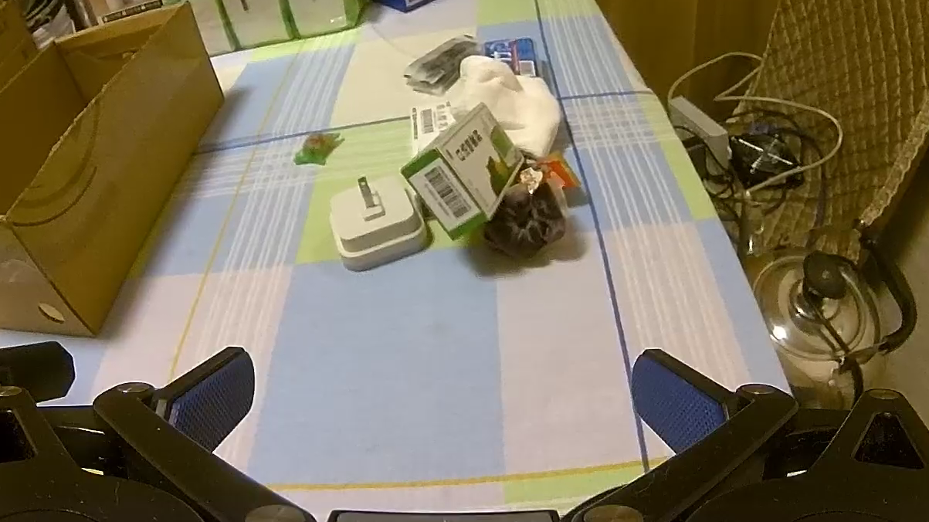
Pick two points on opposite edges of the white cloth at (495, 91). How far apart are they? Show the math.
True size: about 9.9 cm
Edge pixels: (460, 70), (557, 130)
Size in pixels = sqrt((557 - 460)^2 + (130 - 70)^2) = 114 px
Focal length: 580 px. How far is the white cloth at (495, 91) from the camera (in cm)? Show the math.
Distance = focal length * true size / size in pixels = 580 * 9.9 / 114 = 50.4 cm
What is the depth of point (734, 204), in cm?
82.5
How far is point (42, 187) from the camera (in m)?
0.34
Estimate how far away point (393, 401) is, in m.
0.33
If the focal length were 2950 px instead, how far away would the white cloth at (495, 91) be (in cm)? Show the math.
Distance = focal length * true size / size in pixels = 2950 * 9.9 / 114 = 256.2 cm
